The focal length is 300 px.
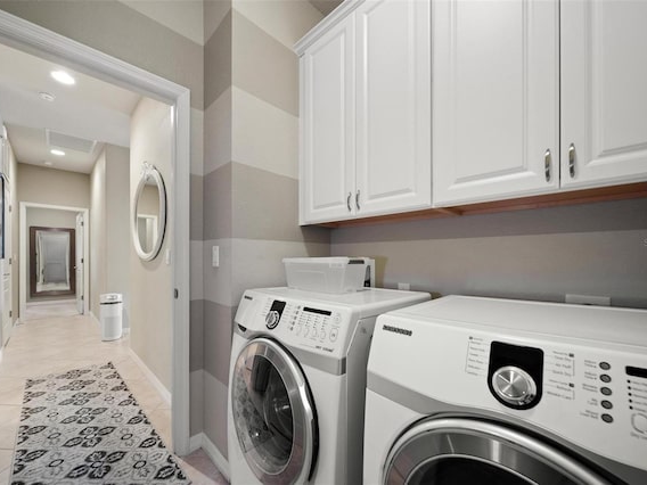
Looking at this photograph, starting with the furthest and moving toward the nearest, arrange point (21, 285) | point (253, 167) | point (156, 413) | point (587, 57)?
point (21, 285)
point (156, 413)
point (253, 167)
point (587, 57)

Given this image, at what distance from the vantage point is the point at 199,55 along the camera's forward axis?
1.82 meters

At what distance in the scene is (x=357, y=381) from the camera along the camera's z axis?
3.27ft

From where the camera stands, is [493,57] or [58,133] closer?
[493,57]

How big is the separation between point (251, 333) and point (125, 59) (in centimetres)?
151

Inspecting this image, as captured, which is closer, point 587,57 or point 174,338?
point 587,57

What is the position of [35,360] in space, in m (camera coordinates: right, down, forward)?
(-3.12, 1.28, 3.21)

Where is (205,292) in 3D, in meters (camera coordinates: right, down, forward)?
(-0.70, 0.29, 1.77)

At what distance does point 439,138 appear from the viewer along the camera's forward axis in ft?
3.99

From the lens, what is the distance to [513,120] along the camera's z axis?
104 centimetres

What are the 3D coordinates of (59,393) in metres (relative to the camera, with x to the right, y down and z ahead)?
(-2.17, 1.24, 2.44)

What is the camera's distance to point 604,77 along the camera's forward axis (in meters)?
0.88

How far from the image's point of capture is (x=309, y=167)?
5.80ft

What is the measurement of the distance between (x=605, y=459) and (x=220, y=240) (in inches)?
62.2

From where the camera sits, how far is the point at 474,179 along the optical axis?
1.14 meters

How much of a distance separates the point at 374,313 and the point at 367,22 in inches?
53.9

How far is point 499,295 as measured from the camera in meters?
1.34

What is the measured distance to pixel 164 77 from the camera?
1661 mm

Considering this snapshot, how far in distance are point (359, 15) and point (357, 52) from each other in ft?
0.59

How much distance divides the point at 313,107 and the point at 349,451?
164 centimetres

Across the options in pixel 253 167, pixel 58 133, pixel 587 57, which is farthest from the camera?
pixel 58 133

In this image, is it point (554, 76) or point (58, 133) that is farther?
point (58, 133)

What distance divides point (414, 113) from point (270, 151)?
2.68 ft
